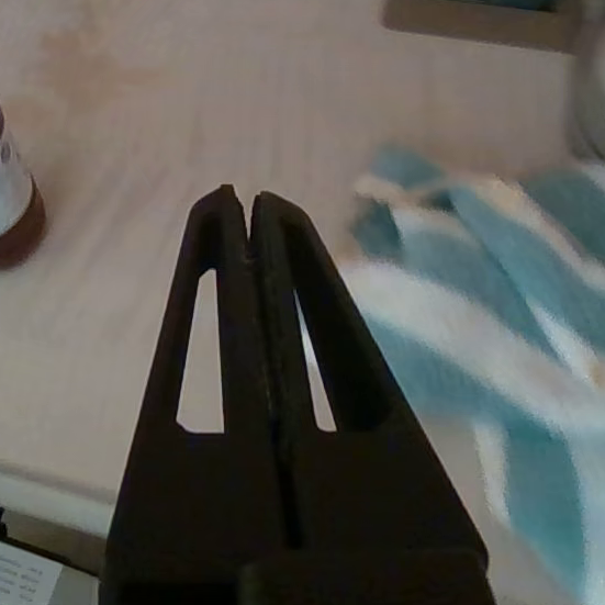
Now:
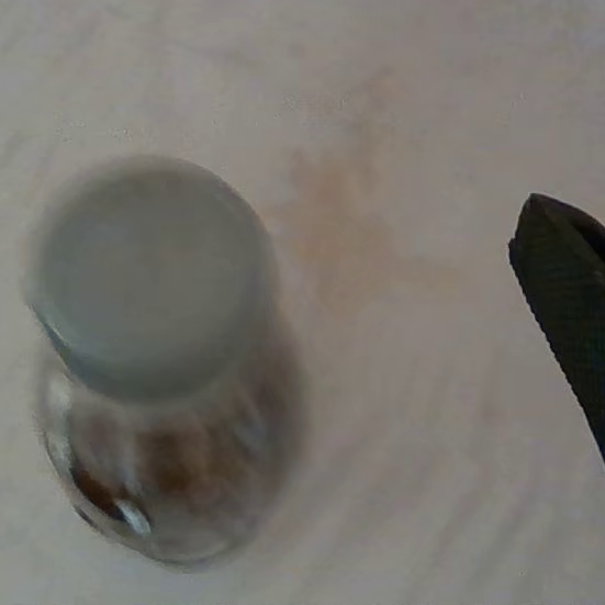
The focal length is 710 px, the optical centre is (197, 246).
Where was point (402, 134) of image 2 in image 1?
[114, 2]
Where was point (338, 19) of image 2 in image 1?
out of view
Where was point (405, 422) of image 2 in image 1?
[143, 160]
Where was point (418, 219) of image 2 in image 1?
[133, 46]
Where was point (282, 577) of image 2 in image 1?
[74, 268]
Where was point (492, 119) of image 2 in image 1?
out of view
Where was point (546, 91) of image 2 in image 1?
out of view
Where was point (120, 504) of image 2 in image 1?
out of view
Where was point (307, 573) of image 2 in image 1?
[91, 262]
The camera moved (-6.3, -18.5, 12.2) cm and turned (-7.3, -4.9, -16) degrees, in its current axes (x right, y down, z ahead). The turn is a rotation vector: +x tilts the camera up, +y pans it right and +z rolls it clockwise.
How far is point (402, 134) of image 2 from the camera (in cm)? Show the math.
In image 1: (114, 2)
Lens distortion: small
With the camera's turn undone = (114, 2) rotated by (7.3, 4.9, 16) degrees = (259, -108)
Parallax in y = -108 - 134 = -242 px
Pixels from centre = -108 - 246 = -354 px
Depth = (focal length * move down - pixels from centre * move ahead) / parallax = (710 * (-18.5) - (-354) * 12.2) / (-242) = (-13135 - (-4318.8)) / (-242) = -8816.2 / (-242) = 36.4 cm
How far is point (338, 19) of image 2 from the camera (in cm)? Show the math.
In image 1: out of view, so can't triangulate
Depth ~ 39.5 cm
